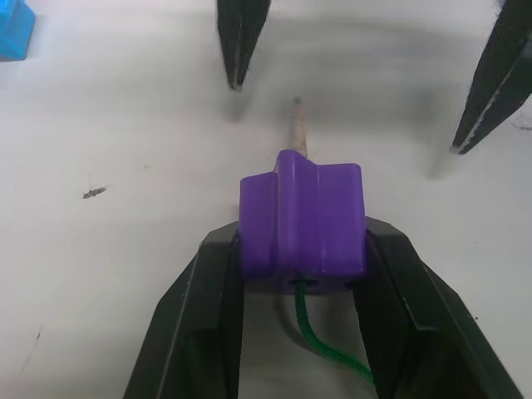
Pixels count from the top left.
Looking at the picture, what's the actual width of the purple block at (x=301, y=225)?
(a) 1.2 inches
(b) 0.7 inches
(a) 1.2 inches
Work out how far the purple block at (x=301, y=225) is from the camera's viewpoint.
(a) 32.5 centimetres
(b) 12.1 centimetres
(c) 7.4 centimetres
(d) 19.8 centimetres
(c) 7.4 centimetres
